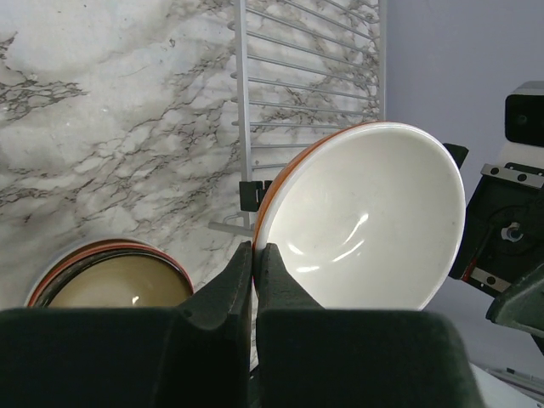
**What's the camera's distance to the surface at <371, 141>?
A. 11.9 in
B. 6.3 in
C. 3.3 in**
B

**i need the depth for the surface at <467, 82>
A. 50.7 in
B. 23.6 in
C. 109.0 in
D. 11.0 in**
B

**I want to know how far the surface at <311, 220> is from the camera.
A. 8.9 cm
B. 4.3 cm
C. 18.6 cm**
C

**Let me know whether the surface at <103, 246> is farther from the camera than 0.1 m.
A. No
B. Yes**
B

